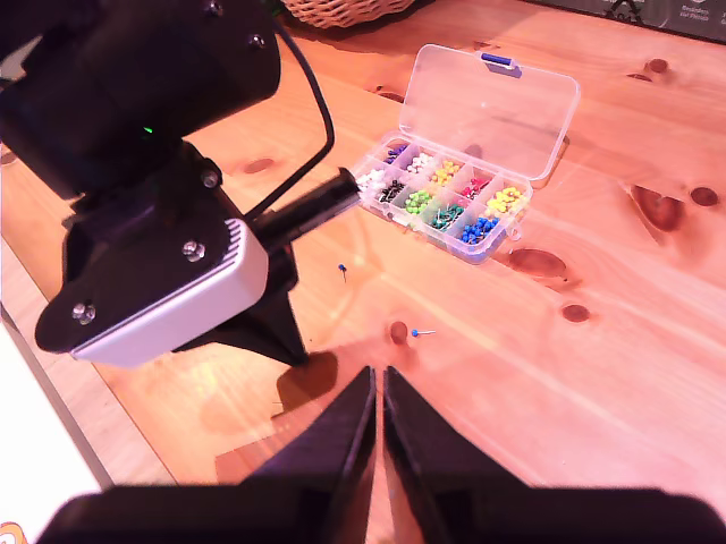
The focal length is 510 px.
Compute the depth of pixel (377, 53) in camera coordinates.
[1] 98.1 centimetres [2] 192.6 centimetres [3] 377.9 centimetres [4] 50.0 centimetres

4

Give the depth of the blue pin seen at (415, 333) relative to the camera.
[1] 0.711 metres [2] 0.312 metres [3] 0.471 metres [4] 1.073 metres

2

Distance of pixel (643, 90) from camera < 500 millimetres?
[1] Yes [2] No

1

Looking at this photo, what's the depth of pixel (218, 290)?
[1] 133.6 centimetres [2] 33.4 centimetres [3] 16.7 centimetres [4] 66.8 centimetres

3

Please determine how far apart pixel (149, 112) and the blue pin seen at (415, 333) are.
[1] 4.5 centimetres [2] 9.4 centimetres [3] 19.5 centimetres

3

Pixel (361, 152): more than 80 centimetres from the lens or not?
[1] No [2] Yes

1

